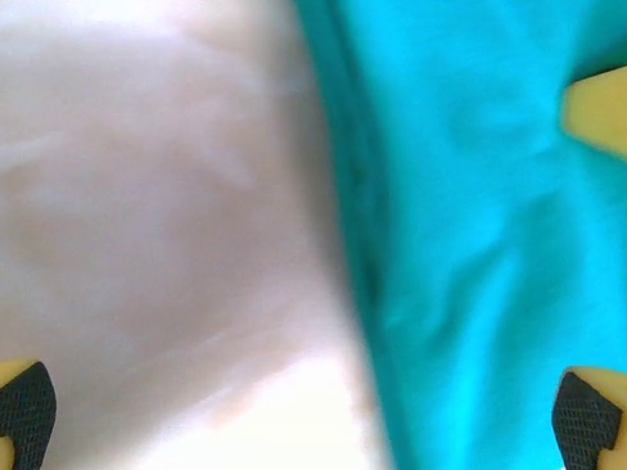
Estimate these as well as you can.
[request] Along the tool's pointing axis, how far past the tip is the teal hem @ (361, 175), in cm? Format: JSON
[reply] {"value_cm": 6}
[request] Is the arm lined up on the teal hem @ (361, 175), give or take 4 centimetres? Format: JSON
[reply] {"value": true}
